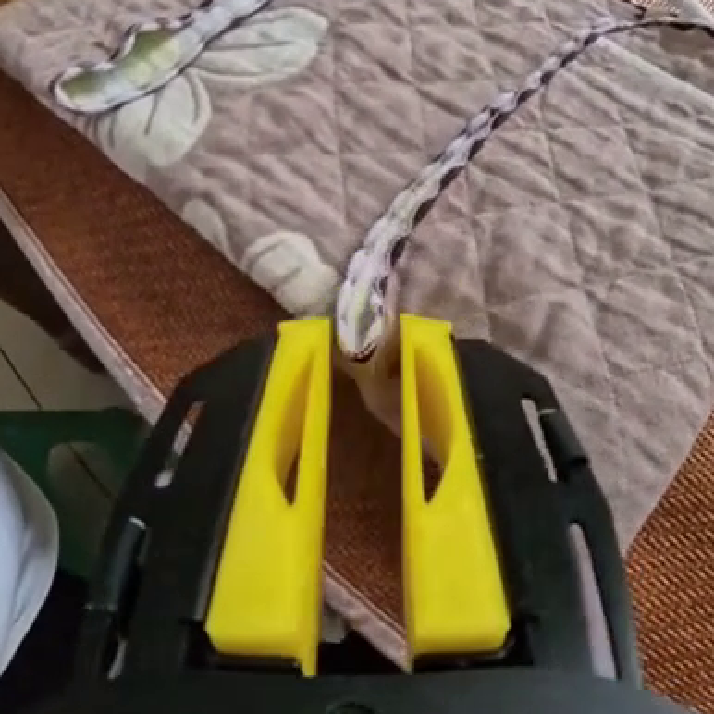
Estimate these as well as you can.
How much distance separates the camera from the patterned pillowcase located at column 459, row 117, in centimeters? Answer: 23.1 cm
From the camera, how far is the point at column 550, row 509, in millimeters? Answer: 75 mm
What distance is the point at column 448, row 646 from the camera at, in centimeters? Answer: 6.1 cm
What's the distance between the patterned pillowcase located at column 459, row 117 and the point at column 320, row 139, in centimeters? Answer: 6.8 cm
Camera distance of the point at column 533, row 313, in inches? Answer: 7.6 in
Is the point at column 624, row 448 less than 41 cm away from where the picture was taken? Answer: yes
